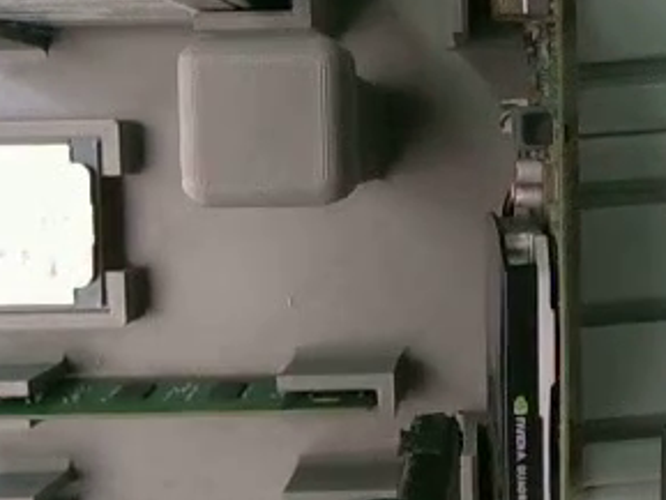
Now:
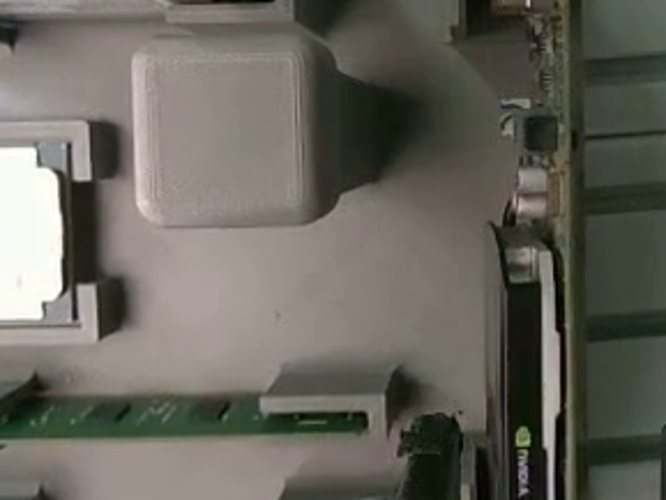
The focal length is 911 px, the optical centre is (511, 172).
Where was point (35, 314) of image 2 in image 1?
[67, 300]
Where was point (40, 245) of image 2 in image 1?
[72, 235]
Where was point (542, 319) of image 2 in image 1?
[538, 297]
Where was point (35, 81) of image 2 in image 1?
[67, 83]
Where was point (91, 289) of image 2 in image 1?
[119, 276]
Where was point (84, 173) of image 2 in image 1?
[113, 169]
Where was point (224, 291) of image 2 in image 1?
[243, 279]
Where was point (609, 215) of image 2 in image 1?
[602, 209]
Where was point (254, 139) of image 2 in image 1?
[285, 128]
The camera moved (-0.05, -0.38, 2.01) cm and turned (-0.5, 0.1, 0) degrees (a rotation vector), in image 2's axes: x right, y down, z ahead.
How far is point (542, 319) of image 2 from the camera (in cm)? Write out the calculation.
Match in image 1: (538, 297)
Lens distortion: small
Corrected for the turn = (538, 297) rotated by (0.5, -0.1, 0) degrees = (536, 289)
Disparity in y = 289 - 319 = -30 px
Pixels from centre = 289 - 172 = 117 px
Depth = (focal length * move down - pixels from centre * move ahead) / disparity = (911 * (-0.38) - 117 * 2.01) / (-30) = (-346.18 - 235.17) / (-30) = -581.35 / (-30) = 19.4 cm
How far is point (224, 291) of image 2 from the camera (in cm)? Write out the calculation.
Match in image 1: (243, 279)
Lens distortion: small
Corrected for the turn = (243, 279) rotated by (0.5, -0.1, 0) degrees = (242, 271)
Disparity in y = 271 - 291 = -20 px
Pixels from centre = 271 - 172 = 99 px
Depth = (focal length * move down - pixels from centre * move ahead) / disparity = (911 * (-0.38) - 99 * 2.01) / (-20) = (-346.18 - 198.99) / (-20) = -545.17 / (-20) = 27.3 cm
